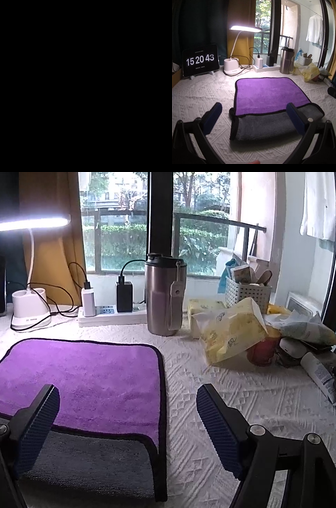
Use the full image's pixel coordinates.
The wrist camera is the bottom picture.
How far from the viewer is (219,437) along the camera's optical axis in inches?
3.63

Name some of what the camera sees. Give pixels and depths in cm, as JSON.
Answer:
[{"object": "towel", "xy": [78, 379], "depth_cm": 30.7}, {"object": "white lattice basket", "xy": [246, 291], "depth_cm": 47.1}]

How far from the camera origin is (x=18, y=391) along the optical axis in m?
0.256

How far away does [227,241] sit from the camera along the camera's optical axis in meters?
2.233

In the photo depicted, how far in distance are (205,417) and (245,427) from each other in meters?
0.030

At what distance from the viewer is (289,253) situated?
6.386 ft

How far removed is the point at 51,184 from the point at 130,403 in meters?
0.485

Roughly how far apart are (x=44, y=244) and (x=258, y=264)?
2094mm

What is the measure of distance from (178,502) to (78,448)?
122 millimetres

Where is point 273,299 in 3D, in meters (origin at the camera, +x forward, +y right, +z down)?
(2.199, 1.204, -0.428)

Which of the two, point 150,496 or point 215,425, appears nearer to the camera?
point 215,425

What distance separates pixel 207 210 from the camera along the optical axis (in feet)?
7.453

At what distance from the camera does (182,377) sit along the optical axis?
34.8cm

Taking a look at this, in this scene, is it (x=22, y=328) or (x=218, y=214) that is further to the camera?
(x=218, y=214)

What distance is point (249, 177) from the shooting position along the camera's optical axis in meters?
1.943

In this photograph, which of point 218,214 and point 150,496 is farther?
point 218,214

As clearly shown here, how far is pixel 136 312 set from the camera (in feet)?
1.677

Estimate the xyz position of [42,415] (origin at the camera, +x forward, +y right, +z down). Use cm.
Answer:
(8.3, -5.6, 3.6)
